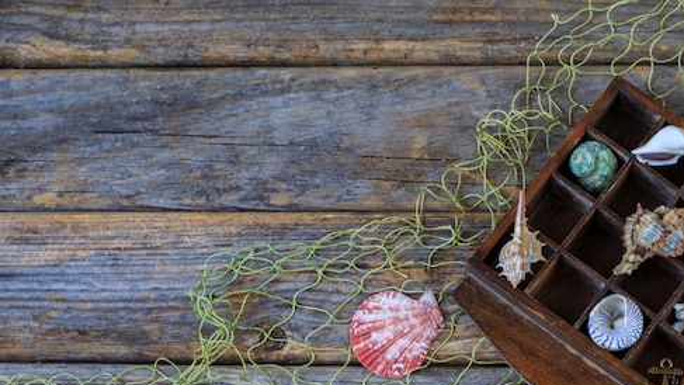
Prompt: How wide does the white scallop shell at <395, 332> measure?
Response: 5.3 cm

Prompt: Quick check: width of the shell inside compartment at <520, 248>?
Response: 2.3 cm

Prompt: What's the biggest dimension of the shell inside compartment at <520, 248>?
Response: 5.5 cm

